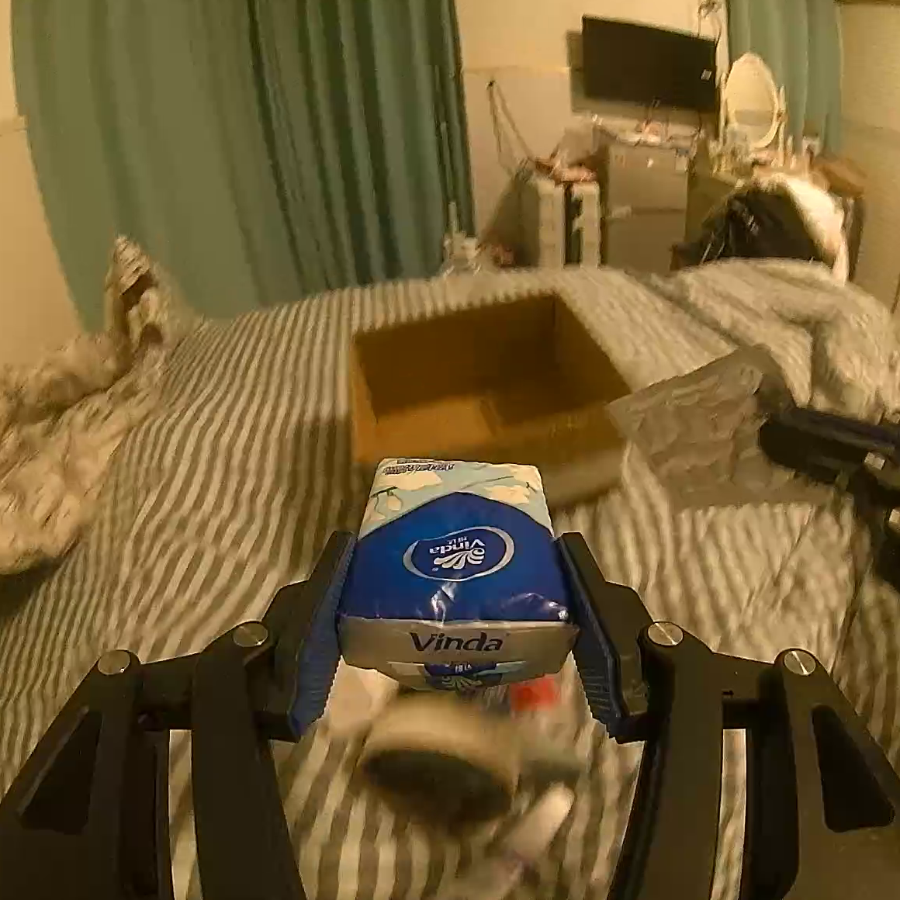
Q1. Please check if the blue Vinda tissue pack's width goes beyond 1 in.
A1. Yes.

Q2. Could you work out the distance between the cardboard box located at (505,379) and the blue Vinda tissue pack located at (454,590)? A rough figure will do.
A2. Just about 18 in.

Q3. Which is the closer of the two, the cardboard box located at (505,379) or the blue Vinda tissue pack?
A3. The blue Vinda tissue pack is closest.

